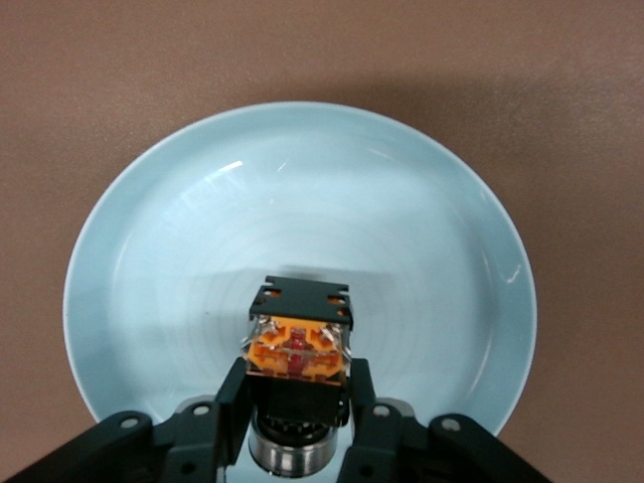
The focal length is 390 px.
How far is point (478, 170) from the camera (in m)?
0.15
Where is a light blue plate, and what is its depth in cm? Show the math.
Position in the image: (307, 190)
Edge pixels: (73, 256), (530, 272)
Span in the image = √((530 - 73)² + (272 - 256)²) = 457 px
True span ≈ 17.2 cm
Depth = focal length · true span / span in the image = 390 · 17.2 / 457 = 14.7 cm
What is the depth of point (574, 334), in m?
0.17
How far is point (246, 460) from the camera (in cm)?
18.2
